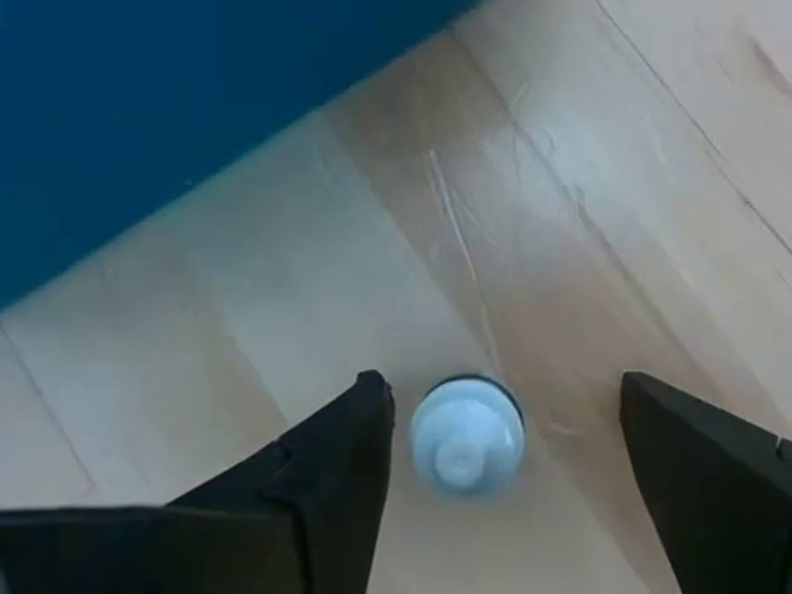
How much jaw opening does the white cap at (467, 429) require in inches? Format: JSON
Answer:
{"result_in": 0.7}
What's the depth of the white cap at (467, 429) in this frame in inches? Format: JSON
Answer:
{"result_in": 3.1}
